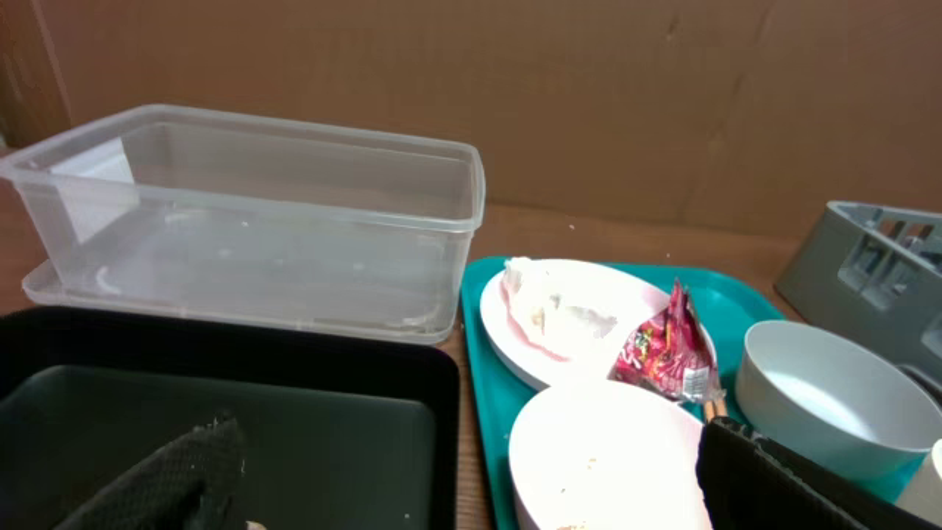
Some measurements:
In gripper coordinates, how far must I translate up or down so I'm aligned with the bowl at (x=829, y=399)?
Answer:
18.0 centimeters down
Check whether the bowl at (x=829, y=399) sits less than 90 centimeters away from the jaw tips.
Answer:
Yes
